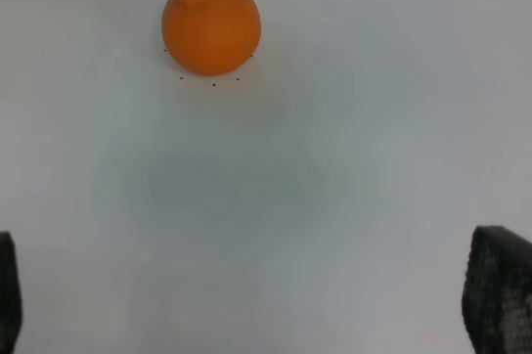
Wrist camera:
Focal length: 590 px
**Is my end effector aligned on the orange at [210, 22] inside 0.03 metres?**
yes

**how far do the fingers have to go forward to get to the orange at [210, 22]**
11.6 inches in the pointing direction.

